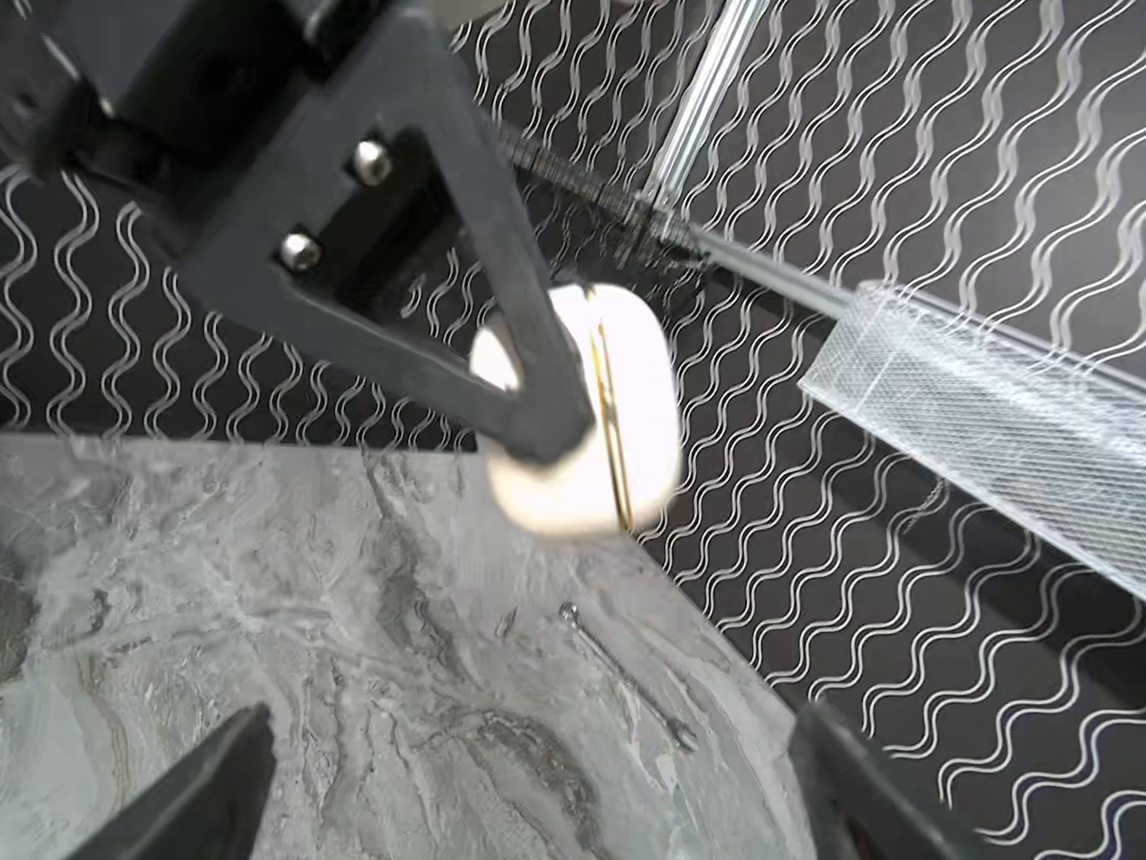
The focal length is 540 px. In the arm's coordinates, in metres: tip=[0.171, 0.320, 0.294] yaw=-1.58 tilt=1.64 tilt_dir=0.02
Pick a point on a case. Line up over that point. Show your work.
Case: at (612, 431)
Going straight down, the gripper lands: below the image
Error right in the image ≈ 0.001 m
Error up in the image ≈ 0.035 m
Image right, in the arm's axes = (cos(yaw), sin(yaw)) = (cos(-1.58), sin(-1.58)) = (-0.009, -1.000)
Image up, in the arm's axes = (-sin(yaw), cos(yaw)) = (1.000, -0.009)
Move = error right × image right + error up × image up = 0.001 × (-0.009, -1.000) + 0.035 × (1.000, -0.009) = (0.035, -0.001) m
Goal = tip + move = (0.171, 0.320) + (0.035, -0.001) = (0.206, 0.319) m
Distance to move = √(0.035² + (-0.001)²) = 0.035 m
Lined up to begin with (within 0.02 m)? 0.035 ≥ 0.02, so no
